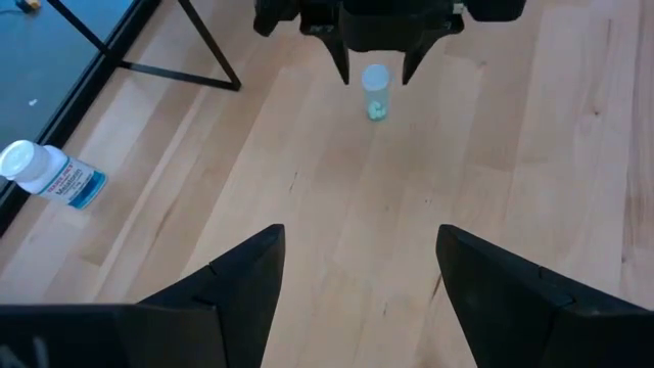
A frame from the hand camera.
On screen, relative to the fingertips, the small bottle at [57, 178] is higher.
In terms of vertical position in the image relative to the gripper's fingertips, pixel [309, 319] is further down.
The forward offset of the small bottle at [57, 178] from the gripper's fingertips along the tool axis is 22.5 centimetres.
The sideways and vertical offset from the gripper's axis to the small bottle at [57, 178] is 29.4 centimetres to the left and 5.2 centimetres down.
